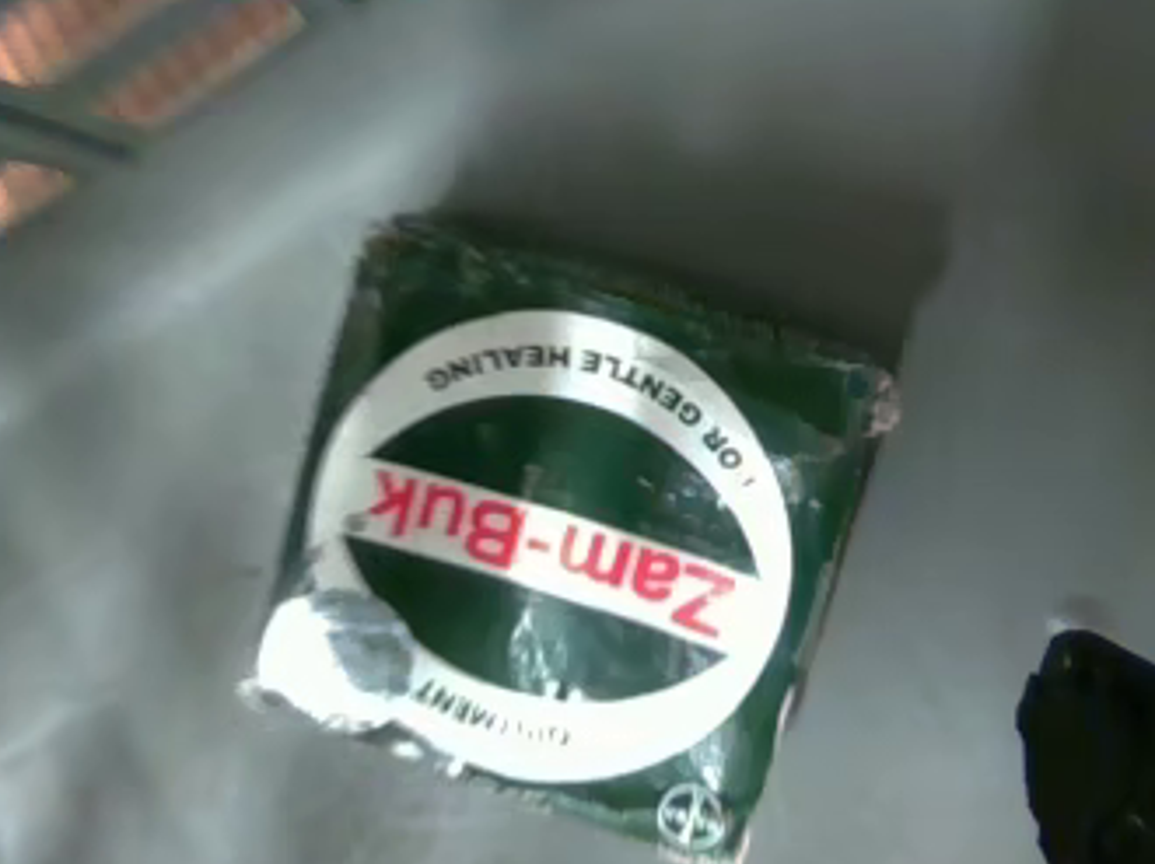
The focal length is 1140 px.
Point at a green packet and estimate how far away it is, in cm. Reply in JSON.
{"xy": [589, 452], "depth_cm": 13.4}
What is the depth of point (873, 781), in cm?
15.5
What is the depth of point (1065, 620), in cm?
15.1
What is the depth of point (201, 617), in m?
0.167
